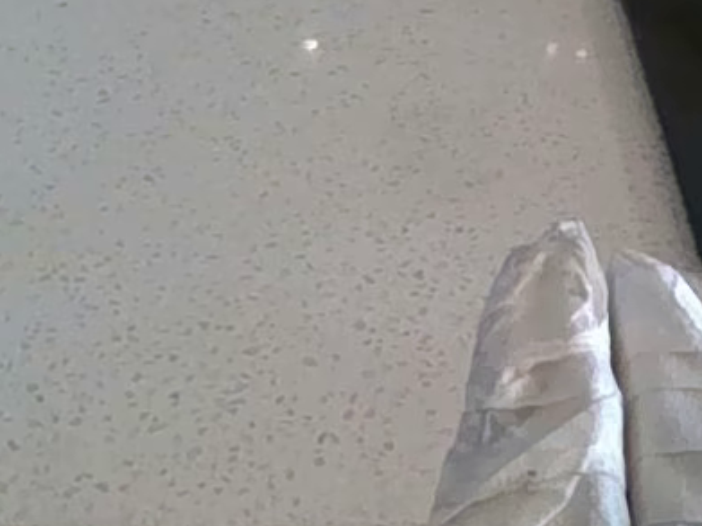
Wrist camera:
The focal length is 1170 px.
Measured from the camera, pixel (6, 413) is 34.5cm away.
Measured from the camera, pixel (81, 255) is 39.6cm away.
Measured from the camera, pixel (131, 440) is 33.6cm away.
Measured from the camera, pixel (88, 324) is 37.2cm away.
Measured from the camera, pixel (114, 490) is 32.2cm away.
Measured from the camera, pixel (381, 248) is 39.6cm away.
